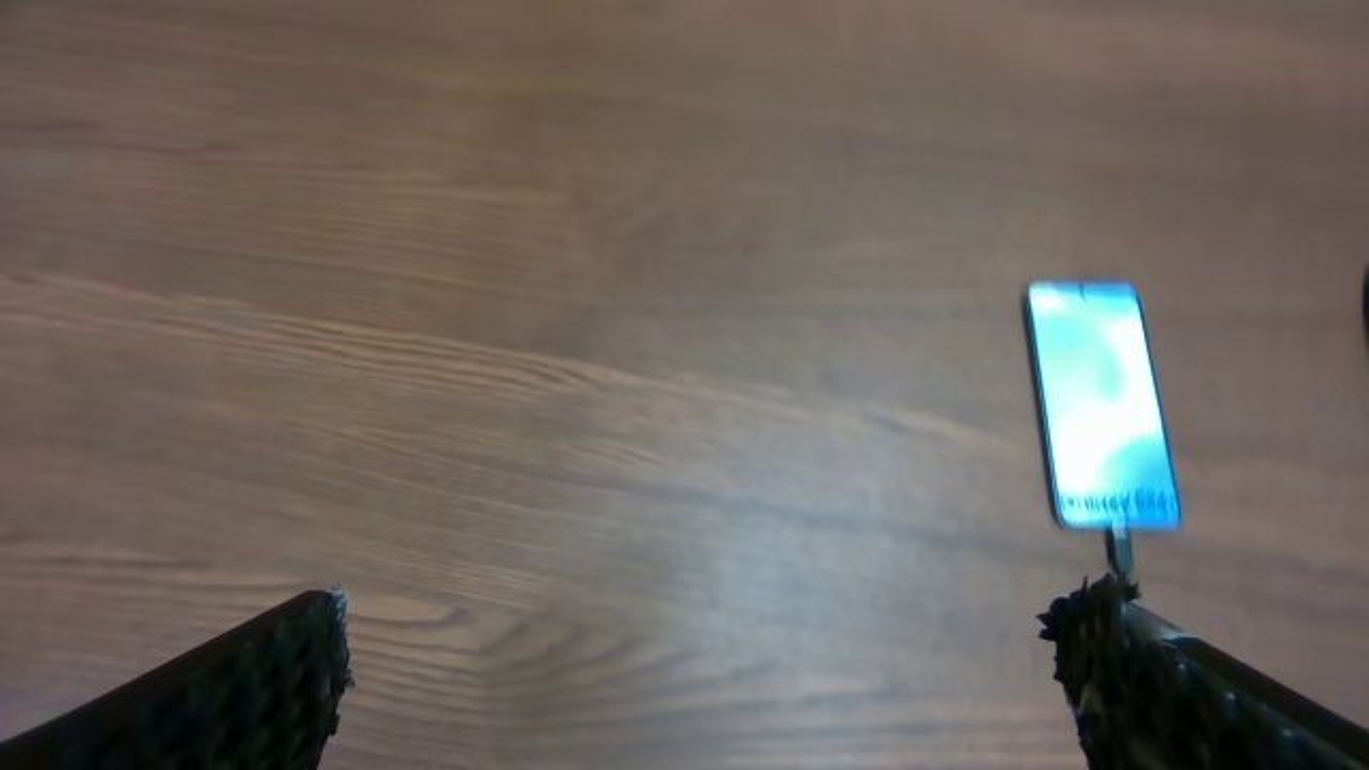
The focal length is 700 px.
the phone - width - 0.079 metres.
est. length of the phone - 0.159 metres.
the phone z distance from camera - 0.423 metres.
